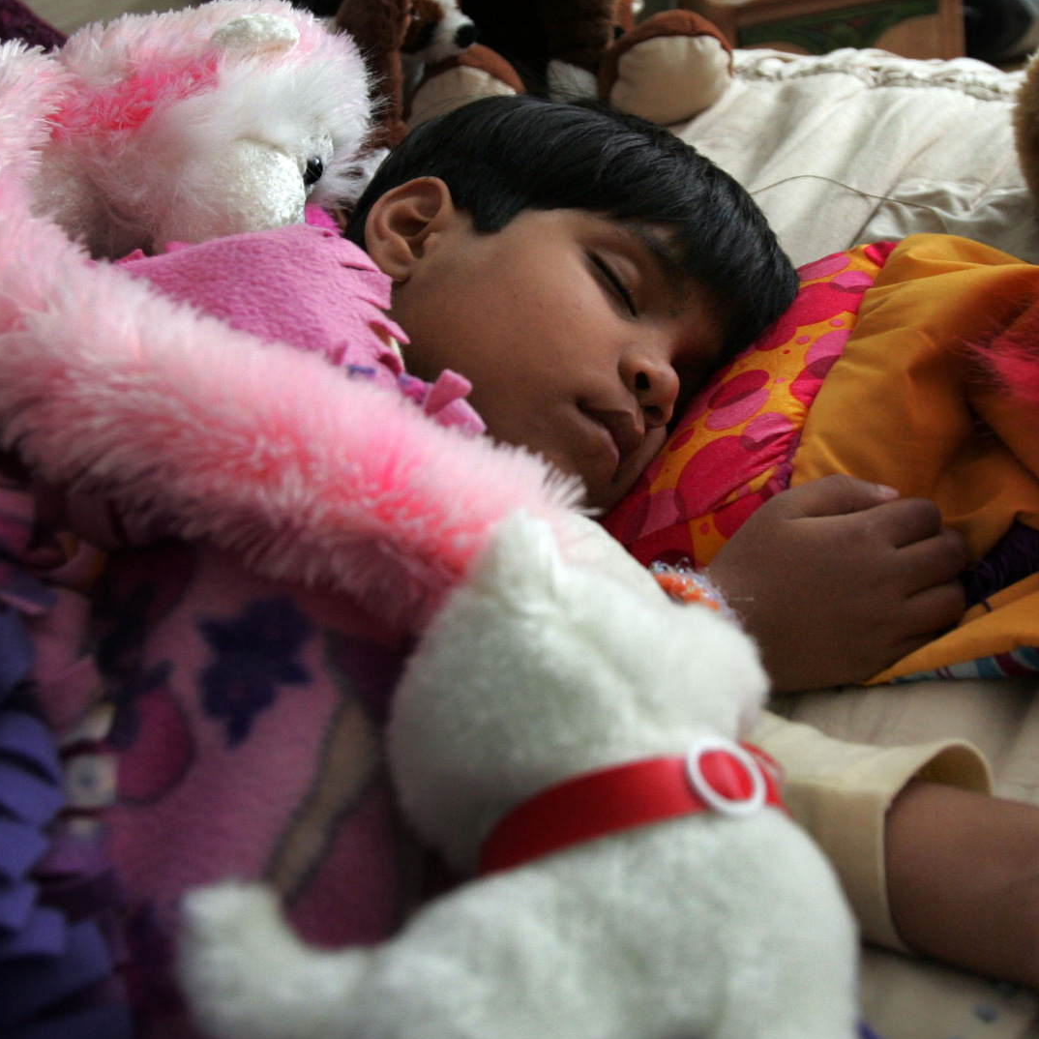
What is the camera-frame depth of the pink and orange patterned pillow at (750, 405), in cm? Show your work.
Edges: (894, 244), (634, 556)
True span across the view ≈ 27.0 cm
Apparent span = √((894 − 634)² + (556 − 244)²) = 406 px
Focal length ≈ 1350 px
Distance = focal length × true span / apparent span = 1350 × 27.0 / 406 = 89.8 cm
